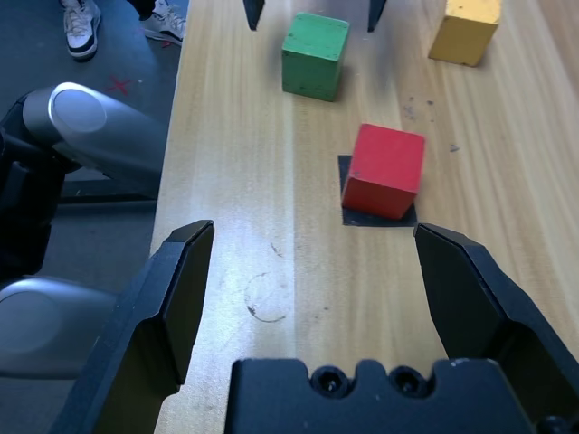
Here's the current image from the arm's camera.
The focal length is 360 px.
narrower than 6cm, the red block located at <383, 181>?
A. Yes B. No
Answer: A
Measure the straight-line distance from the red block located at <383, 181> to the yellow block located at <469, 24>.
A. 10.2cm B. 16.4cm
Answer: B
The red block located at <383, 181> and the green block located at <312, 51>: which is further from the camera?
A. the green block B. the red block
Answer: A
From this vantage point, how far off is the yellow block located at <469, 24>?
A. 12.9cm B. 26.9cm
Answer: B
